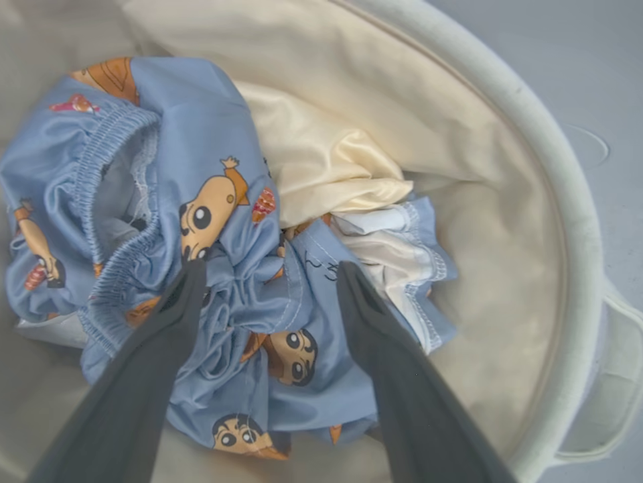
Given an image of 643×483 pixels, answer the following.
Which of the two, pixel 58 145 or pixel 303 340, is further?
pixel 303 340

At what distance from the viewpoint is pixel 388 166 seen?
0.18m

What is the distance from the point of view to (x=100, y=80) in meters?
0.14

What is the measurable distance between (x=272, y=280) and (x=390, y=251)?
67 mm

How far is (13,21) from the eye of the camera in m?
0.12

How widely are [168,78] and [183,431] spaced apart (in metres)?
0.17

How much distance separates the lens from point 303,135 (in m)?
0.17

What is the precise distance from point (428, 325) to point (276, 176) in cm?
11.2

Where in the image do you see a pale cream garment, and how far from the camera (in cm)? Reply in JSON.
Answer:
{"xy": [319, 161], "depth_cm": 17.9}

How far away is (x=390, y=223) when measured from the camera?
18.9 centimetres

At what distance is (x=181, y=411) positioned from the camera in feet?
0.51

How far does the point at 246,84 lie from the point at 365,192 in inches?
3.26

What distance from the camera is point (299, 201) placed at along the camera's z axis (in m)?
0.18

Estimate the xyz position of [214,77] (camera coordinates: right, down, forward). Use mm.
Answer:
(-50, -76, 146)

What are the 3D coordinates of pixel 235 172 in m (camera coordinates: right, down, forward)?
(-0.039, -0.031, 0.144)

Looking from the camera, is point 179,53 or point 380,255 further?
point 380,255

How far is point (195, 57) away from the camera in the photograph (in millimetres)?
145
